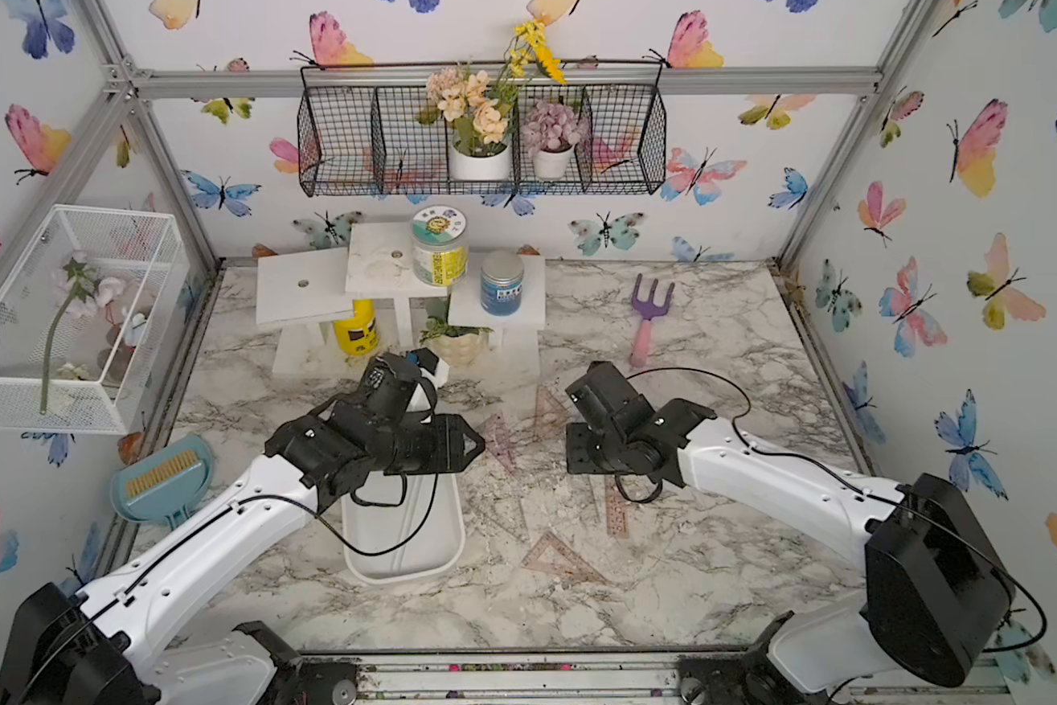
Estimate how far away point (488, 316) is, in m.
0.939
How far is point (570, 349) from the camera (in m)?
1.104
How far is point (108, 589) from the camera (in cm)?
42.8
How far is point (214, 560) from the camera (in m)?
0.461
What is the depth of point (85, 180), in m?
0.830
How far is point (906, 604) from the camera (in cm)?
43.3
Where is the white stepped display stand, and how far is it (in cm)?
(298, 295), 97.6 cm
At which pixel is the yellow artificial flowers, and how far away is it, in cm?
(533, 30), 83.0 cm
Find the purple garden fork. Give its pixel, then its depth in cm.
(649, 309), 116.1 cm
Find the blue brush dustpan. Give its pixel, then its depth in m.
(157, 488), 0.920 m
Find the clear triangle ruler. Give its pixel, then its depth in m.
(510, 512), 0.909 m
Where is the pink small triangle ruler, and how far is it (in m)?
(583, 569), 0.857 m
